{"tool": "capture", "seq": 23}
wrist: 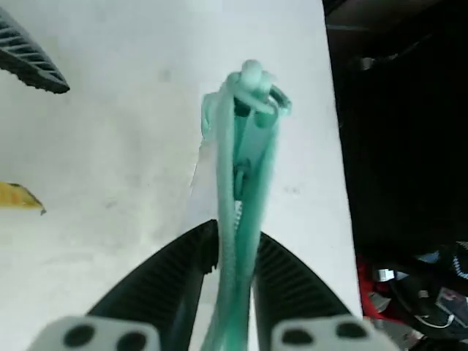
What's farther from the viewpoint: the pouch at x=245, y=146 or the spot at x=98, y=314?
The pouch at x=245, y=146 is the more distant one.
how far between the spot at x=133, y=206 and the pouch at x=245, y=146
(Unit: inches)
They're about 9.3 inches apart.
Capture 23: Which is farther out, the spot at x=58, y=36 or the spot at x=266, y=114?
My answer is the spot at x=58, y=36.
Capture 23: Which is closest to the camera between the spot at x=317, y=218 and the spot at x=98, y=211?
the spot at x=98, y=211
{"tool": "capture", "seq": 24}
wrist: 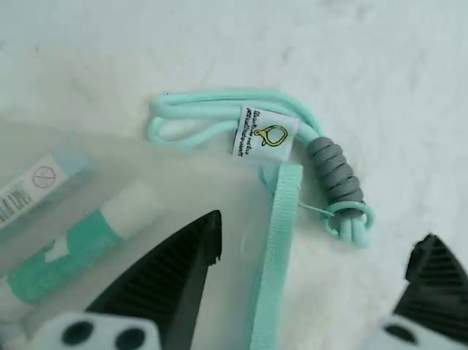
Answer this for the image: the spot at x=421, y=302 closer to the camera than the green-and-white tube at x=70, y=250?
Yes.
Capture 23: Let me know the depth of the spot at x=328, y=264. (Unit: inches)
It's 19.0 inches away.
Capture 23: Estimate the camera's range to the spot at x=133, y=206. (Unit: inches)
Close to 13.0 inches.
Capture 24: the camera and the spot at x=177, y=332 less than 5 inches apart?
Yes.
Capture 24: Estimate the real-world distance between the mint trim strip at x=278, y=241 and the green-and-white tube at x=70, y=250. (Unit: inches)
Close to 3.6 inches.
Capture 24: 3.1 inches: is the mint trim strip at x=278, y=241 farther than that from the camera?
Yes.
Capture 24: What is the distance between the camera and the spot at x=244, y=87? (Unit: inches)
Its depth is about 6.7 inches.
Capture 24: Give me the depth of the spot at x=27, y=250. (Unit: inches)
6.1 inches.
